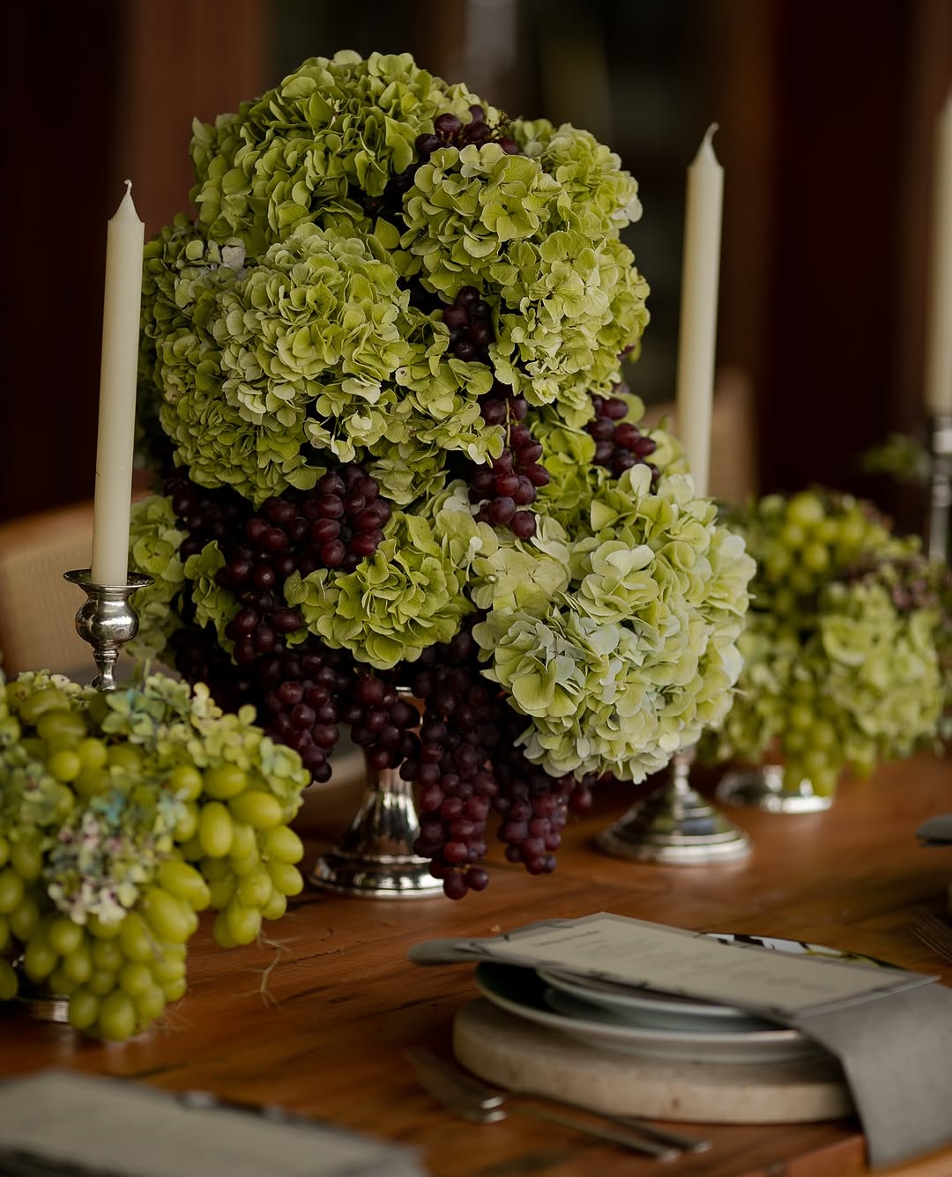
The estimated depth of the point at x=257, y=208 from the camera is 1.67 m.
From where the picture was taken, the hydrangea floral arrangement at x=426, y=458 is about 1.64 m away.
From the viewpoint of this photo, the silver pedestal stand at x=675, y=826 is 1.96 m away.
